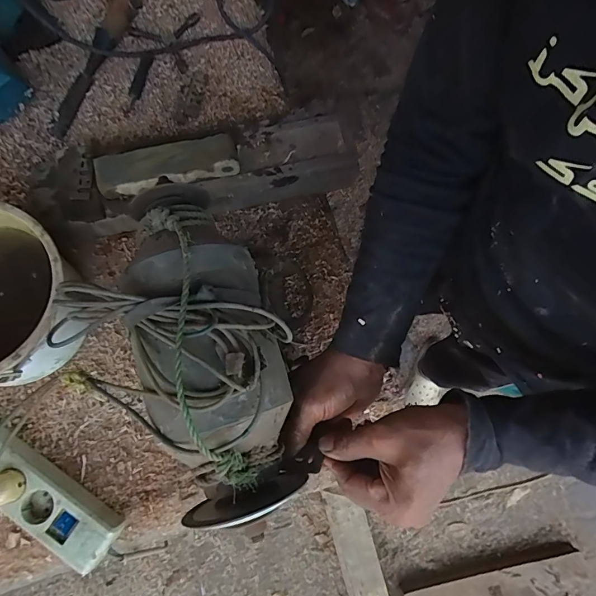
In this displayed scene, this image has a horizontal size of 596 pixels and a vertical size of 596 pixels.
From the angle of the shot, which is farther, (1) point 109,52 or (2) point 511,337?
(1) point 109,52

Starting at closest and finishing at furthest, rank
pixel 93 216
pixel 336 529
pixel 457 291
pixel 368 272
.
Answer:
pixel 368 272, pixel 457 291, pixel 93 216, pixel 336 529

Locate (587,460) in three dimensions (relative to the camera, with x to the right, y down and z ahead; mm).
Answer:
(215, 121, 292)

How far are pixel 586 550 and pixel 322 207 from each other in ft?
4.57

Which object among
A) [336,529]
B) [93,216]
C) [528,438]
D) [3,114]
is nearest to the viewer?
[528,438]

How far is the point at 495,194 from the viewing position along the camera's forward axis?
1.199 ft

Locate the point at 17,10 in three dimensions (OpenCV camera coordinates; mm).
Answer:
(-433, -442, 606)

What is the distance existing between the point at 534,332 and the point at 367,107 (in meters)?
1.38

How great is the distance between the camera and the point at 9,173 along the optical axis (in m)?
0.60

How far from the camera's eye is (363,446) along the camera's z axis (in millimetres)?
342

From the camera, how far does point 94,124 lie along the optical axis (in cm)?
63.5

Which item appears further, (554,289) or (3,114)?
(3,114)

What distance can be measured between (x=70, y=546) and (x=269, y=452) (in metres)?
0.31

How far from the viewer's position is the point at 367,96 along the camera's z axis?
61.02 inches

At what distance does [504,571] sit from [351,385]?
122.1cm

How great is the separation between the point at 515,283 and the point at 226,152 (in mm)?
396

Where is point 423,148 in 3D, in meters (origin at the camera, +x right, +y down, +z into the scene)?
(0.117, -0.139, 0.366)

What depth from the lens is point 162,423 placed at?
12.52 inches

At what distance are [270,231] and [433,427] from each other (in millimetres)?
381

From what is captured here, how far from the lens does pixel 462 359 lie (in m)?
0.73

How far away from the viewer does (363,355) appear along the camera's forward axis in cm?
38.9

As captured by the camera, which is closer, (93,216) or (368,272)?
(368,272)

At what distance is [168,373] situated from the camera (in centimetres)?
32.0
